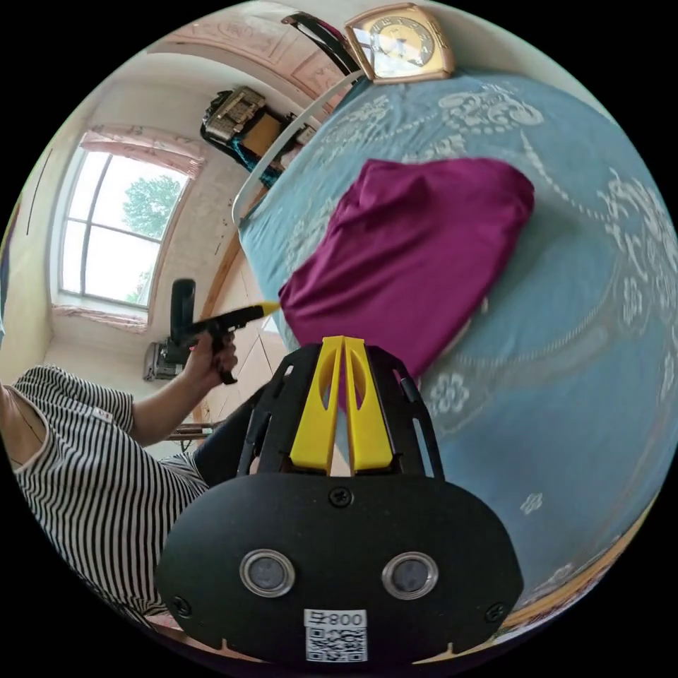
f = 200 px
[request] which one is more distant the spot at pixel x=164, y=327 or the spot at pixel x=417, y=176
[reply] the spot at pixel x=164, y=327
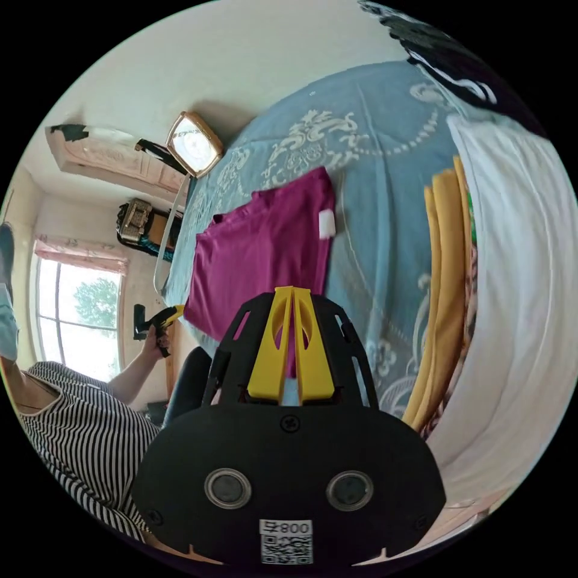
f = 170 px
[request] which one is more distant the spot at pixel x=211, y=268 or the spot at pixel x=310, y=197
[reply] the spot at pixel x=211, y=268
